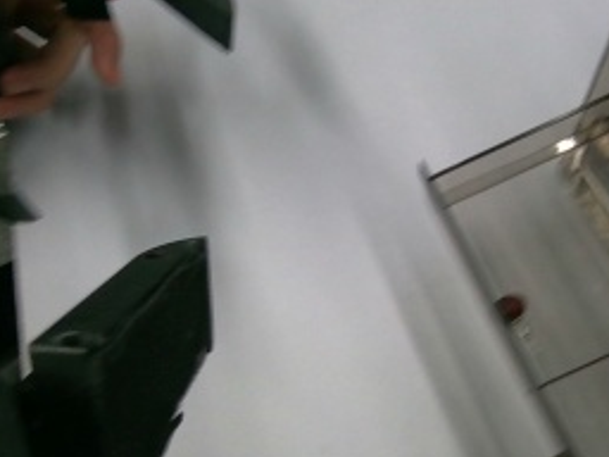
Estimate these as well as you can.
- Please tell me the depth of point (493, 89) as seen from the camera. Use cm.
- 25.0 cm
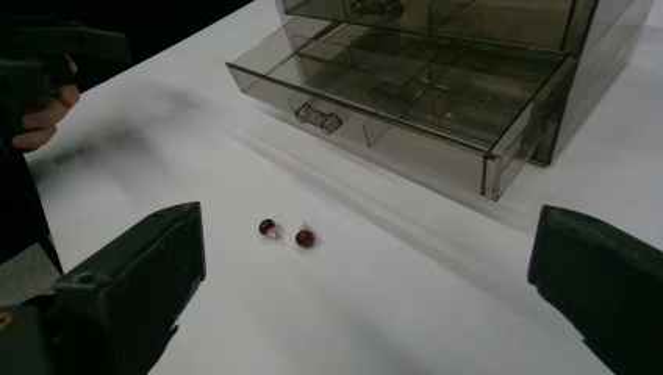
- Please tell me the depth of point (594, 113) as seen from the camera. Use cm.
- 22.1 cm
